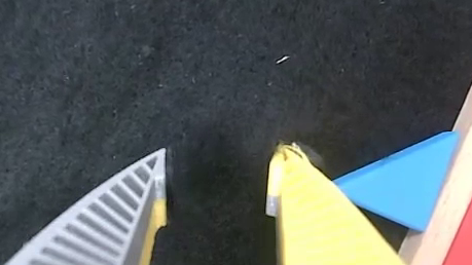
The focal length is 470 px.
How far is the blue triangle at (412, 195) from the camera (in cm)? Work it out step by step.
Physical size ≈ 2.5 cm
Edge pixels: (394, 153), (426, 226)
Size in pixels = sqrt((426 - 394)^2 + (226 - 153)^2) = 80 px
Distance = focal length * physical size / size in pixels = 470 * 2.5 / 80 = 14.7 cm
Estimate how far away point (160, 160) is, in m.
0.128
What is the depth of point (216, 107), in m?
0.147
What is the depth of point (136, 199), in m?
0.109
